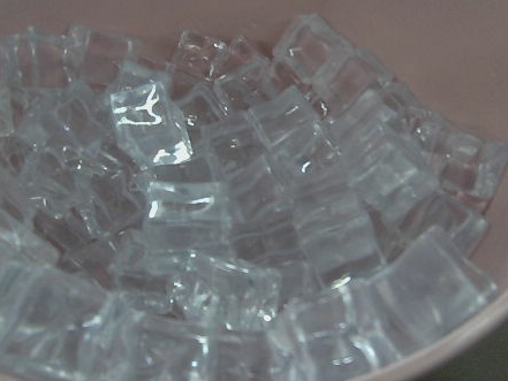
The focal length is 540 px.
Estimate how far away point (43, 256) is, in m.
0.142
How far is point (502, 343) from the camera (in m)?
0.197
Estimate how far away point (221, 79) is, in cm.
23.0
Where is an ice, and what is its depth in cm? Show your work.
Location: (149, 122)
Endpoints: (140, 86), (158, 163)
Apparent span = sqrt((158 - 140)^2 + (163 - 86)^2) = 79 px
Physical span: about 2.9 cm
Distance from the camera = focal length * physical span / apparent span = 540 * 2.9 / 79 = 19.8 cm
